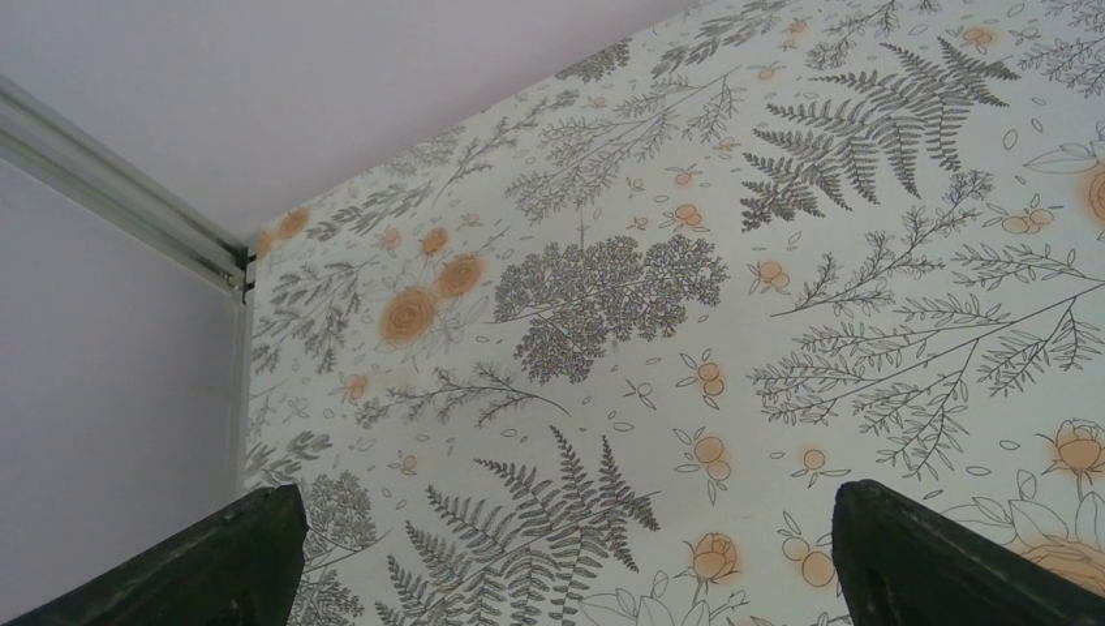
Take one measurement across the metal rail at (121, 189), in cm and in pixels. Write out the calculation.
Real size ≈ 4.2 cm
Opposite edges: (102, 217), (135, 170)
Apparent size = √((135 − 102)² + (217 − 170)²) = 57 px
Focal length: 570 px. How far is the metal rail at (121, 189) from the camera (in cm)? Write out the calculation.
Depth = focal length × real size ÷ apparent size = 570 × 4.2 ÷ 57 = 42.0 cm
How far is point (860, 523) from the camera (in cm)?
8.5
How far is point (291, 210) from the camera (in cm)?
44.5
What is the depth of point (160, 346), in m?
0.387
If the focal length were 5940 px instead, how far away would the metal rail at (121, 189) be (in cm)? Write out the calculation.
Depth = focal length × real size ÷ apparent size = 5940 × 4.2 ÷ 57 = 437.7 cm
